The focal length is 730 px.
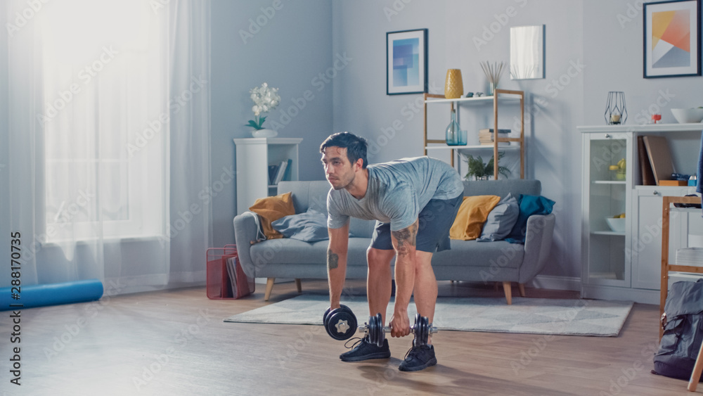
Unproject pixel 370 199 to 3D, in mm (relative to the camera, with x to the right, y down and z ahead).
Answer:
(77, 6, 2920)

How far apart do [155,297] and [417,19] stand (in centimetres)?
312

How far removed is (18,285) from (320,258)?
1.92 m

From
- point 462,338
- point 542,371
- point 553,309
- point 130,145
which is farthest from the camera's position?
point 130,145

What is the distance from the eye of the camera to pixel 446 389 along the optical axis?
9.23ft

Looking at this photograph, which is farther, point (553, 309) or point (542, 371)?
point (553, 309)

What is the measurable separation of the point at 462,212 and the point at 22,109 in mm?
2953

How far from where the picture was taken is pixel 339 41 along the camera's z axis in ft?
22.1

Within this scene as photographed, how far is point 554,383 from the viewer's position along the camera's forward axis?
2.89 meters

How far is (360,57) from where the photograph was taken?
6578mm

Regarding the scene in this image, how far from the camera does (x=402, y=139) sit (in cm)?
630

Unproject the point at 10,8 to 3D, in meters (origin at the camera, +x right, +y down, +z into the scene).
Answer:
(-2.17, -1.20, 4.65)

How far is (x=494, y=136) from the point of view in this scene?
5414 millimetres

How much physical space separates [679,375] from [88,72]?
407 cm

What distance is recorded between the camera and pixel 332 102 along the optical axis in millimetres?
6805

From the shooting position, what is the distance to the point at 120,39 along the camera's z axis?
5215 millimetres

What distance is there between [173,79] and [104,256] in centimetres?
141

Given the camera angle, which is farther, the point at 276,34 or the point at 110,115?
the point at 276,34

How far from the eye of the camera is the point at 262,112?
20.1 ft

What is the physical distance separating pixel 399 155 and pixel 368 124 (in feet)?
1.47

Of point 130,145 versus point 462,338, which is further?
point 130,145

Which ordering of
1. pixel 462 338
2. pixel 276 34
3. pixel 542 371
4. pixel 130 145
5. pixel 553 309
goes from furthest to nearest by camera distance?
pixel 276 34 > pixel 130 145 > pixel 553 309 > pixel 462 338 > pixel 542 371

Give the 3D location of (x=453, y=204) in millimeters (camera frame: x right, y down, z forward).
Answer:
(446, 28, 3215)
